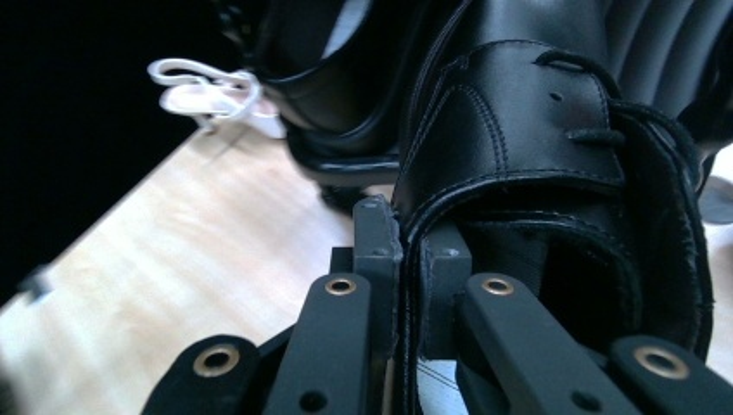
depth reading for the shoe at (535,111)	0.10 m
the point at (261,113) range from camera	0.45 m
the point at (355,106) camera range	0.23 m
the point at (241,83) distance from lens	0.48 m
farther item, the point at (237,232) vs the point at (450,128)	the point at (237,232)
the point at (254,225) camera distance	0.41 m
